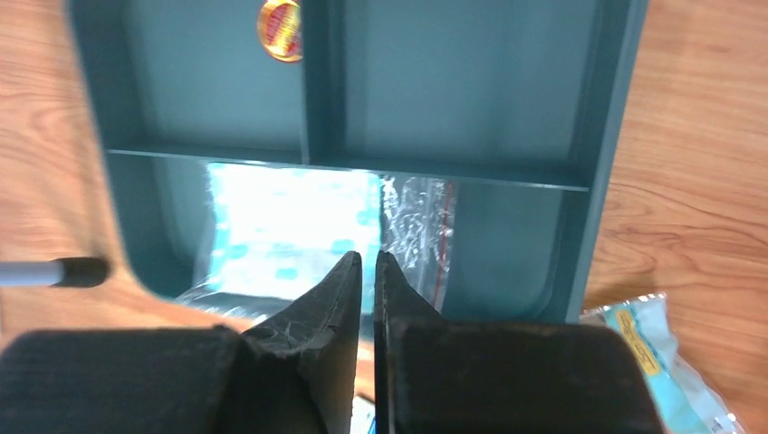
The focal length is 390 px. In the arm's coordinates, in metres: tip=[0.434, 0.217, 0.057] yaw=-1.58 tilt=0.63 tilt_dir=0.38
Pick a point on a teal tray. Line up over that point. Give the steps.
Teal tray: pixel (462, 90)
Where the gripper would land: (384, 236)
Gap right in the picture ≈ 0.030 m
Gap up in the picture ≈ 0.062 m
Picture right, in the arm's axes = (cos(yaw), sin(yaw)) = (cos(-1.58), sin(-1.58)) = (-0.009, -1.000)
Picture up, in the arm's axes = (-sin(yaw), cos(yaw)) = (1.000, -0.009)
Move = gap right × picture right + gap up × picture up = 0.030 × (-0.009, -1.000) + 0.062 × (1.000, -0.009) = (0.062, -0.031) m
Goal = tip + move = (0.434, 0.217) + (0.062, -0.031) = (0.496, 0.186) m
Distance to move = √(0.062² + (-0.031)²) = 0.069 m
Lined up before the move (within 0.02 m)? 0.069 ≥ 0.02, so no
